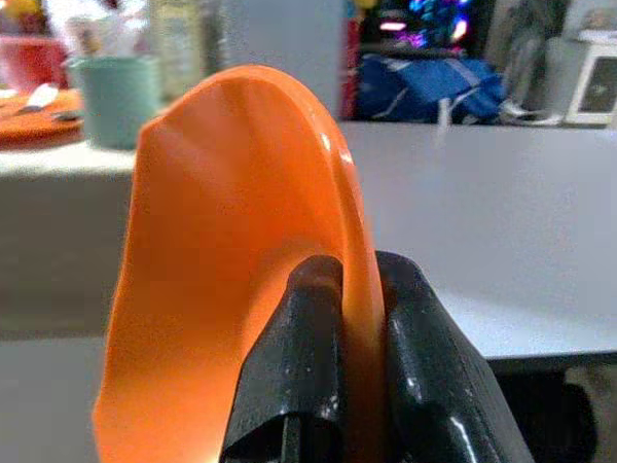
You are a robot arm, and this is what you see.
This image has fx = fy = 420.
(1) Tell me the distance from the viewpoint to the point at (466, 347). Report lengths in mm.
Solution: 62 mm.
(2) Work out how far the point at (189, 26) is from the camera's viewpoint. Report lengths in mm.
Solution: 590 mm.
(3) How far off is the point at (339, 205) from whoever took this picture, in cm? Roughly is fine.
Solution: 7 cm.
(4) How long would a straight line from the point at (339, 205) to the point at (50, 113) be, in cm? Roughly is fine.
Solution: 54 cm.
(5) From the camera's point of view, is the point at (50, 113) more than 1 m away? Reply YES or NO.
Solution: NO.
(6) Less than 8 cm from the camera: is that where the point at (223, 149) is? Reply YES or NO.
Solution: NO.
